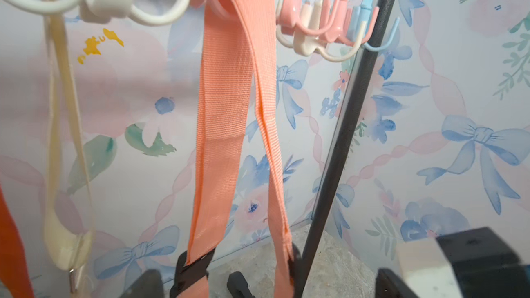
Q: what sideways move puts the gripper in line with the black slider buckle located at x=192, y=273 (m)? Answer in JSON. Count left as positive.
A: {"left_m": 0.073}
